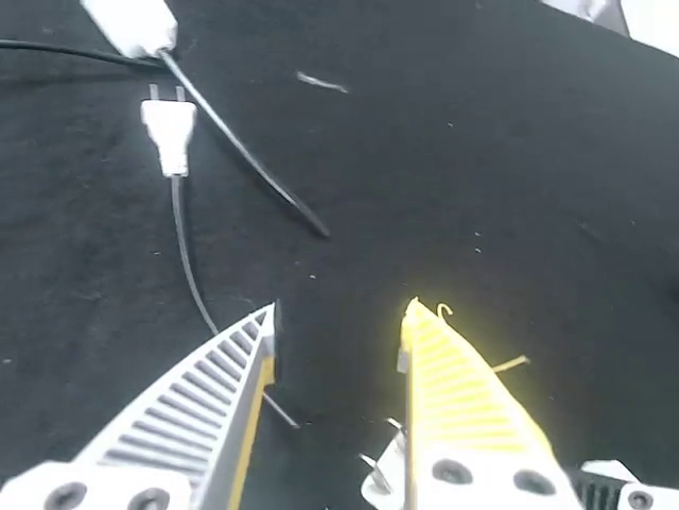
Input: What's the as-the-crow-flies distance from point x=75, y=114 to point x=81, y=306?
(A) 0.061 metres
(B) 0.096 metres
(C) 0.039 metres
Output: B
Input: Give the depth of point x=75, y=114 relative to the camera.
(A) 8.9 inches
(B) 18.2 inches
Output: A
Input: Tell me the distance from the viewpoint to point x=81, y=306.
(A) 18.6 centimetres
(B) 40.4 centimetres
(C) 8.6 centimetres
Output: A
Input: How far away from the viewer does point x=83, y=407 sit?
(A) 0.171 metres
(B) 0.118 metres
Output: A
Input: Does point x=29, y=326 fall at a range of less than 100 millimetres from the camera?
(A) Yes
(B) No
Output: B
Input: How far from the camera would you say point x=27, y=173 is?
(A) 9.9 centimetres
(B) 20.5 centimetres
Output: B
